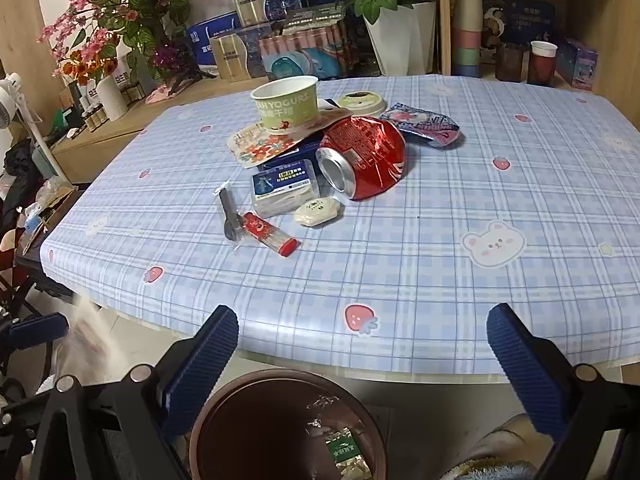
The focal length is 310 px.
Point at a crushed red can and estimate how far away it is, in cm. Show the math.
Location: (361, 152)
Edges: (323, 175), (401, 136)
Span in pixels = √((401 - 323)² + (175 - 136)²) = 87 px
Real span ≈ 10.5 cm
Distance from the camera = focal length × real span / span in pixels = 310 × 10.5 / 87 = 37.4 cm
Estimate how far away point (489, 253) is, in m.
0.288
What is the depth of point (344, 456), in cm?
47.0
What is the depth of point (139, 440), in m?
0.040
